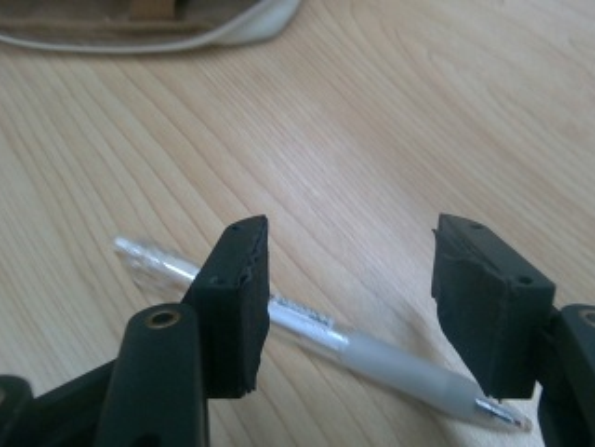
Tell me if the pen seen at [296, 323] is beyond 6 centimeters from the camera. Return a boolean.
True
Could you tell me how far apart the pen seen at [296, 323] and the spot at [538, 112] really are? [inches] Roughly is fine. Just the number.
5
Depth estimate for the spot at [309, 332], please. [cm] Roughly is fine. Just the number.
13
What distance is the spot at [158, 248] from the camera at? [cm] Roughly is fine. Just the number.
16
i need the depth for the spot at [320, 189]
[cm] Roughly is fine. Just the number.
16
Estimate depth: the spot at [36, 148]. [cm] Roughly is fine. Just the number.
19
